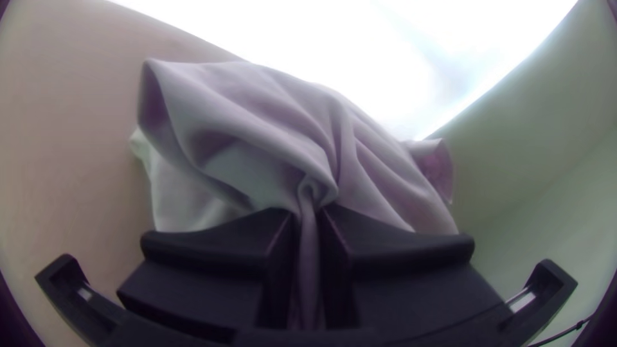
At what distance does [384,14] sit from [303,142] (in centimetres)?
43.8

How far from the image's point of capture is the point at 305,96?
0.107 metres

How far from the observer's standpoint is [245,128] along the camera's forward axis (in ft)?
0.282

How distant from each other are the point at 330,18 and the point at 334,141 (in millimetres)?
424

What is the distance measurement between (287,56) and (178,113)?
0.474 metres

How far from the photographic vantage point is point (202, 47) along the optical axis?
0.263 m

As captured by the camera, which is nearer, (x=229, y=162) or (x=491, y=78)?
(x=229, y=162)

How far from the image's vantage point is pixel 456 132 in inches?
20.26

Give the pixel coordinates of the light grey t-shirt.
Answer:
[250, 116]

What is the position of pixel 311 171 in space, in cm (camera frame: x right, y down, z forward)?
(0.1, 0.9, 8.7)

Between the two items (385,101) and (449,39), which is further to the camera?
(385,101)

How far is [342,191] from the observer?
3.75 inches

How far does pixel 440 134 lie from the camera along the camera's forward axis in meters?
0.558

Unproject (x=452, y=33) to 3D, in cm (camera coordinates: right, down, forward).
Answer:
(32.3, -25.7, 36.9)

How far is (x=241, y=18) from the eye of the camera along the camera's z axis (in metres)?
0.448

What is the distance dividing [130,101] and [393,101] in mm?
557

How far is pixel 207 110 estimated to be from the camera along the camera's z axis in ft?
0.275

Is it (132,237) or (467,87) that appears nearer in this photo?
(132,237)
